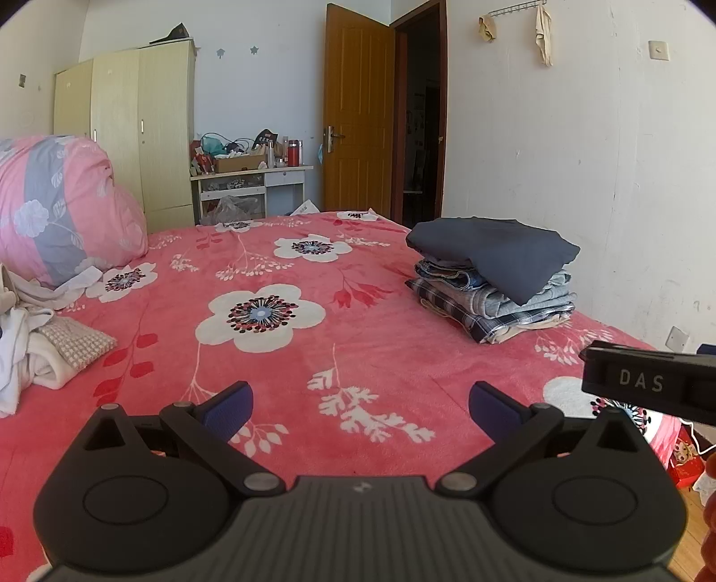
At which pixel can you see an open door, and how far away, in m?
(358, 121), 2.312 m

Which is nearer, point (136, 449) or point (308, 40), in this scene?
point (136, 449)

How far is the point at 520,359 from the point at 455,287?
0.155m

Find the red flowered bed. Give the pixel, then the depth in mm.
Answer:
[291, 358], 478 mm

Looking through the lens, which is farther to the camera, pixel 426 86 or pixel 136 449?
pixel 426 86

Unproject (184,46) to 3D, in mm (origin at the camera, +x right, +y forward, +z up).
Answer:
(-1172, 1462, 1727)

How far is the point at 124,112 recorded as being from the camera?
148.8 cm

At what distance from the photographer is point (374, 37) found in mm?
2089

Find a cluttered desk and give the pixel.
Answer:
[251, 179]

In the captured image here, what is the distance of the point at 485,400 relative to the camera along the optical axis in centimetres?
12.3

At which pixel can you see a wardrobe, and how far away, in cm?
(134, 134), 160.0 cm

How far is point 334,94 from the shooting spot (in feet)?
6.816

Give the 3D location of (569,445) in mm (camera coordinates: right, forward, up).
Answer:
(58, 73, -39)

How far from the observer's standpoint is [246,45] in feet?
6.327

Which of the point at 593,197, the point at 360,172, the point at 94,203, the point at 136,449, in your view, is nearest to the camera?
the point at 136,449

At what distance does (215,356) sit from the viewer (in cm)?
48.2

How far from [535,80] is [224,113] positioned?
2167 millimetres

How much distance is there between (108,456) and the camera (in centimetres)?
5.5

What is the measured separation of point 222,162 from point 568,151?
2078 mm

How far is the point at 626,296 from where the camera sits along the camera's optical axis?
103.9 cm

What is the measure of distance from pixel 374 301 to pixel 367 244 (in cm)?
38.7
